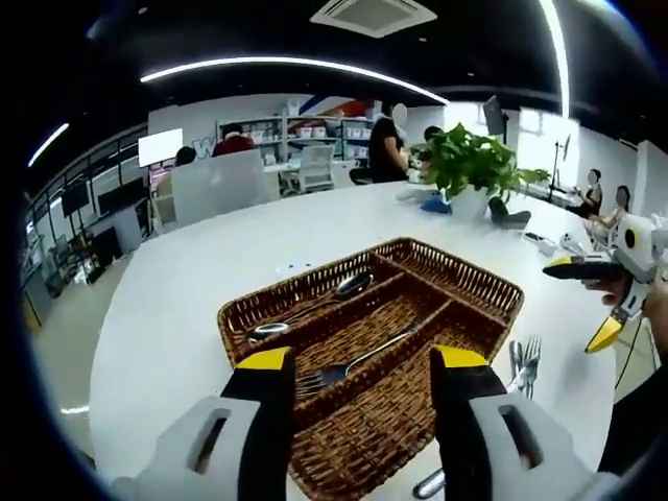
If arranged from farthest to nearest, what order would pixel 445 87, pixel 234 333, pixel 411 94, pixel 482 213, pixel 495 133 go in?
pixel 411 94, pixel 445 87, pixel 495 133, pixel 482 213, pixel 234 333

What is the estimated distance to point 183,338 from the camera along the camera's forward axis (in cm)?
23.7

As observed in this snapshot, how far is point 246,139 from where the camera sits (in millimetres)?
1531

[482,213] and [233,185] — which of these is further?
[233,185]

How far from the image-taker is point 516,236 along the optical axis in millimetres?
571

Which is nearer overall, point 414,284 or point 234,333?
point 234,333

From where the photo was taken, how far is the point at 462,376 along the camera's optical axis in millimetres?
71

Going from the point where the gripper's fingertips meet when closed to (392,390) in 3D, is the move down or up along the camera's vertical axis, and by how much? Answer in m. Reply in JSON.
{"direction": "down", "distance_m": 0.084}

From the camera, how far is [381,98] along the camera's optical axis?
408.3 cm

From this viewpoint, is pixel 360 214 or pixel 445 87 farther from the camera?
pixel 445 87

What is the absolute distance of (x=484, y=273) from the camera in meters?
0.301

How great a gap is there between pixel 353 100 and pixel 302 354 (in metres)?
5.092

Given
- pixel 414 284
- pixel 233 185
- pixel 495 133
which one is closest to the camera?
pixel 414 284

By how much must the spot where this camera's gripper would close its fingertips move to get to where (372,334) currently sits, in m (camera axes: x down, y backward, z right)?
(0.044, -0.138, 0.024)

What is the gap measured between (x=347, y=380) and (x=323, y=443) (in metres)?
0.067

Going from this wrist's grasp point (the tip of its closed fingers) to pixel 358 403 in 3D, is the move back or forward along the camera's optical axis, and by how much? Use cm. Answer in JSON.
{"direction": "forward", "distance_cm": 5.6}

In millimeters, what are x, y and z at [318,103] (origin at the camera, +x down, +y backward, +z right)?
(-3060, -3585, -718)

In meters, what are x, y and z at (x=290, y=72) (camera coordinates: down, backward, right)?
(-3.143, -2.646, -1.092)

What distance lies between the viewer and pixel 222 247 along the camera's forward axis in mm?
497

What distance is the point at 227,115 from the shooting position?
2.831 m

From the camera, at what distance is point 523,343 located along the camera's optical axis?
227mm

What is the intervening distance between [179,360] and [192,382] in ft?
0.158

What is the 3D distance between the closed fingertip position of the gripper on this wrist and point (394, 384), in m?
0.117

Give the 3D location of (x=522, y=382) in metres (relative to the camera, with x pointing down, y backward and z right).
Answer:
(0.149, -0.174, 0.200)

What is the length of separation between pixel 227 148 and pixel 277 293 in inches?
69.34

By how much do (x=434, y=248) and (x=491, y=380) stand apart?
1.057 ft

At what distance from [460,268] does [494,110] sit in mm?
1899
